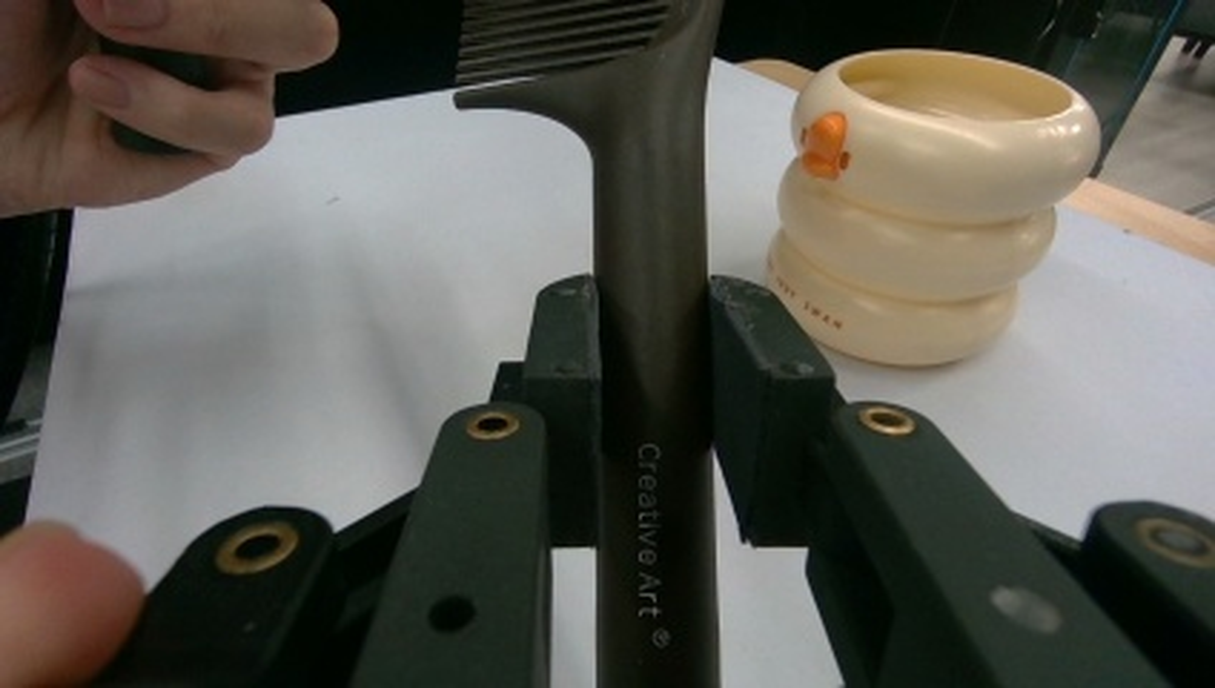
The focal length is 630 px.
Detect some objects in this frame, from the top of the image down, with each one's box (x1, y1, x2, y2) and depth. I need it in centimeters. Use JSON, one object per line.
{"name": "cream ceramic cup", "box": [791, 49, 1100, 224], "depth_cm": 19.4}
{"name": "cream ceramic cup", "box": [777, 161, 1055, 301], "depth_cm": 22.0}
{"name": "cream ceramic cup", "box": [768, 232, 1017, 367], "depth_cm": 23.9}

